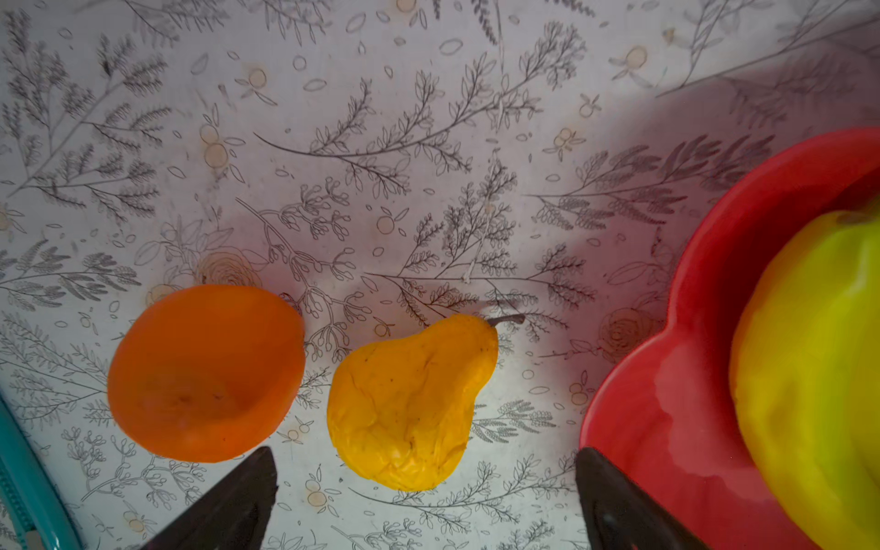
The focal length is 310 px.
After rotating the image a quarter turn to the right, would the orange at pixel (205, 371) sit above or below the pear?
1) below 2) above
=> 2) above
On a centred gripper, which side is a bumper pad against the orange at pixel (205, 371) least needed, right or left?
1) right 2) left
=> 1) right
